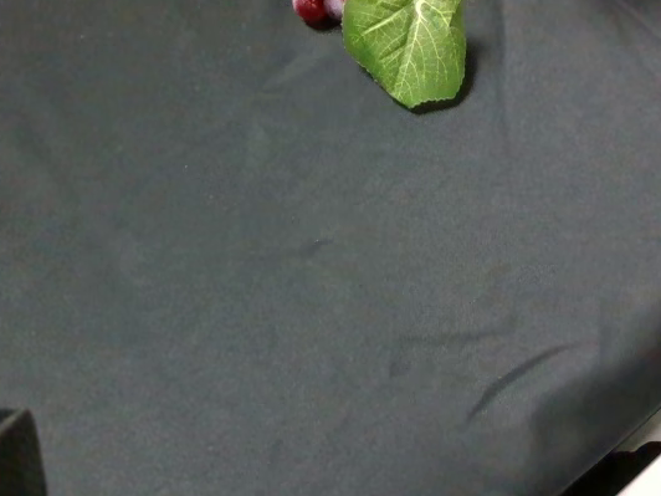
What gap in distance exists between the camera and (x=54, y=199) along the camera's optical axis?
37.5 cm

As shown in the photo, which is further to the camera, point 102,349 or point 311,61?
point 311,61

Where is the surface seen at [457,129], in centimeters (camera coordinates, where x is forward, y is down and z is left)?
(39.4, -6.1, -6.6)

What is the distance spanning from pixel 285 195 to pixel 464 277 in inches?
3.82

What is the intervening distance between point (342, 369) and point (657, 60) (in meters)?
0.24

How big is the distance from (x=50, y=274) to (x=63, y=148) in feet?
0.23

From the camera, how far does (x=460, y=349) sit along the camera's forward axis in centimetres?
34.7

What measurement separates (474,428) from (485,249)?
0.09 meters

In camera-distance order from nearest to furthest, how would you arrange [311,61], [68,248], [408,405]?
[408,405] → [68,248] → [311,61]

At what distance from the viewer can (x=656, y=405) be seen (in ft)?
1.14

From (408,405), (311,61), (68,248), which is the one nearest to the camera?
(408,405)

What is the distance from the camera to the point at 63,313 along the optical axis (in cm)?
35.2

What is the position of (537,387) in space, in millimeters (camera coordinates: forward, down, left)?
(341, 62, -93)

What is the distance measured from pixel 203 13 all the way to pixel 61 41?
78 millimetres

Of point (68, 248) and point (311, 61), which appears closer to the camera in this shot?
point (68, 248)

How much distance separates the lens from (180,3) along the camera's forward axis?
0.42m

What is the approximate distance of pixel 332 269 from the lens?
0.36m

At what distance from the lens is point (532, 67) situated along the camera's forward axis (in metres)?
0.41

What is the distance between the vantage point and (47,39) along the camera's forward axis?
412 mm

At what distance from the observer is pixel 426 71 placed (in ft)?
1.24

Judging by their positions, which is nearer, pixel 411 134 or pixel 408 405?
pixel 408 405

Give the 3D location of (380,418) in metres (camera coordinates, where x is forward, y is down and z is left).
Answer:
(0.334, 0.075, -0.022)
